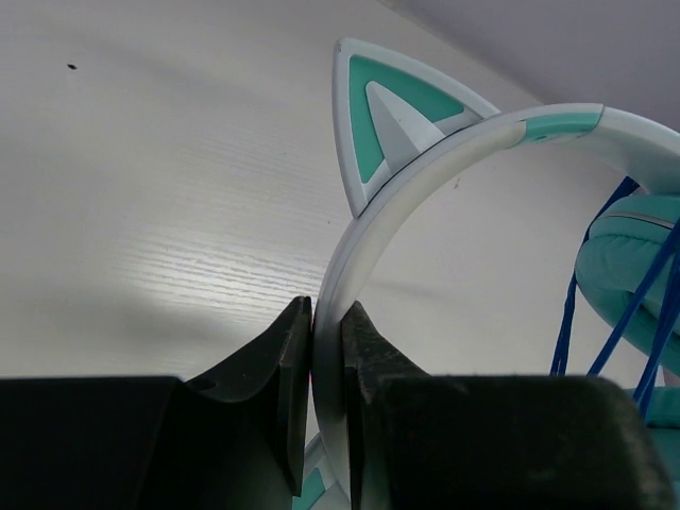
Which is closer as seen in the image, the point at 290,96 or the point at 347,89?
the point at 347,89

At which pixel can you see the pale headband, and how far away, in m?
[425,170], 0.120 m

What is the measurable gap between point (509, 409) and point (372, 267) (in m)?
0.095

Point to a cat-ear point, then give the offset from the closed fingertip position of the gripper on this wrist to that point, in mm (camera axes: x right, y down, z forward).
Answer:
(388, 117), offset (19, -58, -29)

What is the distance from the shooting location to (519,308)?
0.470 metres

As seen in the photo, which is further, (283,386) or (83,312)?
(83,312)

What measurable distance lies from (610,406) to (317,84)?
1.276 feet

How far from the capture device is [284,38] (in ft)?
1.212

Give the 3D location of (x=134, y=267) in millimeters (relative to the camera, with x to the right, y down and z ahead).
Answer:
(-132, 4, 262)

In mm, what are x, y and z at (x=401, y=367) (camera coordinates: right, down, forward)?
(12, 22, 85)

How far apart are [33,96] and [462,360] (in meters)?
0.395

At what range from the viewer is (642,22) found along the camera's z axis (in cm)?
48.9

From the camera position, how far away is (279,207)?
0.330 m

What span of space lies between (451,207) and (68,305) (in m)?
0.352

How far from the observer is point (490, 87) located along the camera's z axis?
1.773 ft

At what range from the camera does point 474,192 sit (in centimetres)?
47.2

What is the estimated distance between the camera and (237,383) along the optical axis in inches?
2.98

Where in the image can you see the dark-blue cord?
[631, 308]

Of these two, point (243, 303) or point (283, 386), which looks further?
point (243, 303)

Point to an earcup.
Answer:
(627, 276)

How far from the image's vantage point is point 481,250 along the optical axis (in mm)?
456
